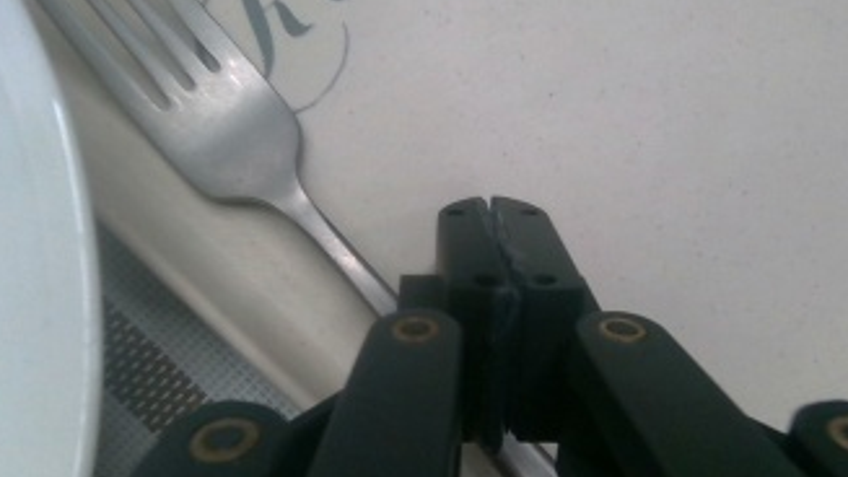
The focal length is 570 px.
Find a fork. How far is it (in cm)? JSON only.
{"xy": [208, 112], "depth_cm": 10.6}
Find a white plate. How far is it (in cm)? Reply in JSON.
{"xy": [1, 309], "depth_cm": 7.2}
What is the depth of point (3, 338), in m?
0.07
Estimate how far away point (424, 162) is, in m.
0.11
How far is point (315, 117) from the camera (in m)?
0.11
